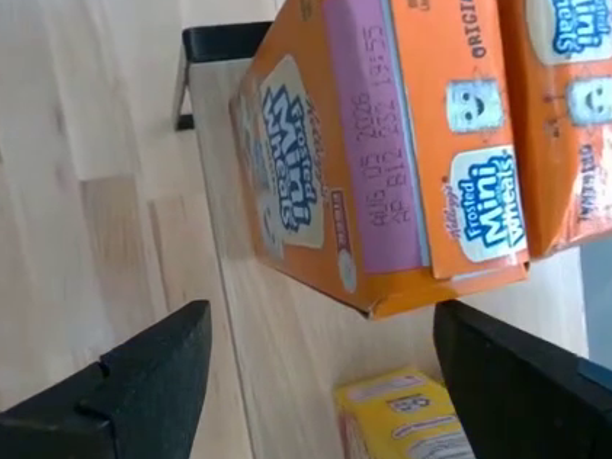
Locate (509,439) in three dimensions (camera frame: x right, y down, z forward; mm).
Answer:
(33, 34, 77)

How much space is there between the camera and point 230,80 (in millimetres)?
204

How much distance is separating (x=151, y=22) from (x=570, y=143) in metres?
0.311

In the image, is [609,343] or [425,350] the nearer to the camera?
[425,350]

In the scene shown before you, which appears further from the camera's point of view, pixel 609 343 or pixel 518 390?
pixel 609 343

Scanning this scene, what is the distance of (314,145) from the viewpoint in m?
0.111

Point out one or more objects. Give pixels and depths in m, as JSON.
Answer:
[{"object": "yellow box", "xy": [413, 433], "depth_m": 0.176}]

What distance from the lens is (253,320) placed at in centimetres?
21.5

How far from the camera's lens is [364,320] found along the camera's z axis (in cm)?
23.1

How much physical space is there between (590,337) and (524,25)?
5.902ft

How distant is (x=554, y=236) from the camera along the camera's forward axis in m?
0.109

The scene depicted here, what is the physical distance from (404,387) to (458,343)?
0.130 meters

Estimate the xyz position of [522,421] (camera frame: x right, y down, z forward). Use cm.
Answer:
(3.3, 3.0, 7.3)

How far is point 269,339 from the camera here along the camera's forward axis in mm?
217

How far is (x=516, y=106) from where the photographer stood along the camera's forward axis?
0.355 feet

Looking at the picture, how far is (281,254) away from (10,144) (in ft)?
0.825

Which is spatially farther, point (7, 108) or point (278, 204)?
point (7, 108)

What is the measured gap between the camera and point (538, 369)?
0.070 m
